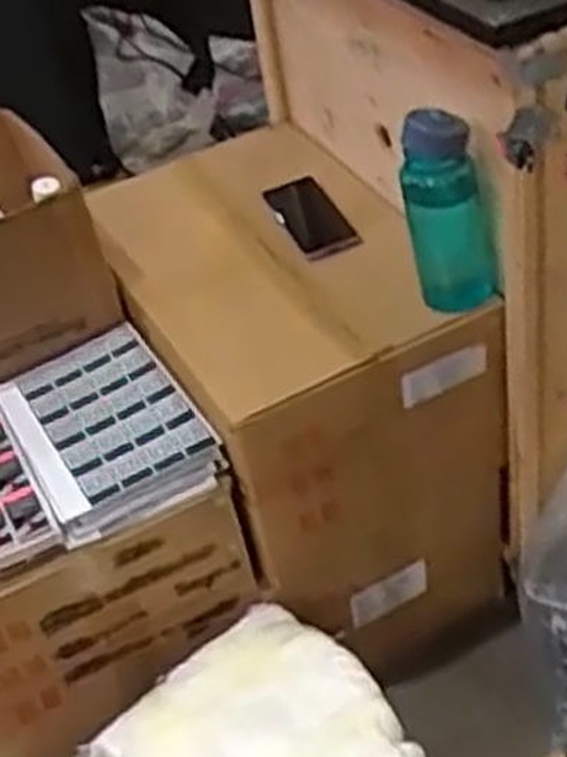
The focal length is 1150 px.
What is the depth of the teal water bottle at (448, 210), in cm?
127.9
